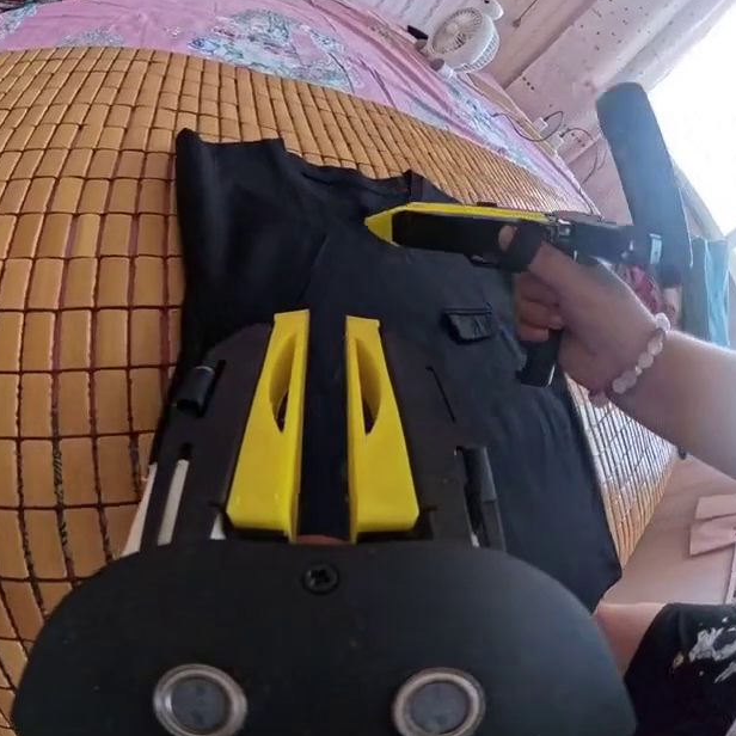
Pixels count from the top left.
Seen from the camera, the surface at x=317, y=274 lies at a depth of 297 millimetres.
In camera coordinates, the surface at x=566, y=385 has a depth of 472 millimetres.
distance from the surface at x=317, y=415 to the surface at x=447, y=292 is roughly 232 millimetres
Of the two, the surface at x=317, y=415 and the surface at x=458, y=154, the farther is the surface at x=458, y=154.
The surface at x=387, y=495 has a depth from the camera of 71 millimetres.
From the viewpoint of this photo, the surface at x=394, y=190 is 414 millimetres away.
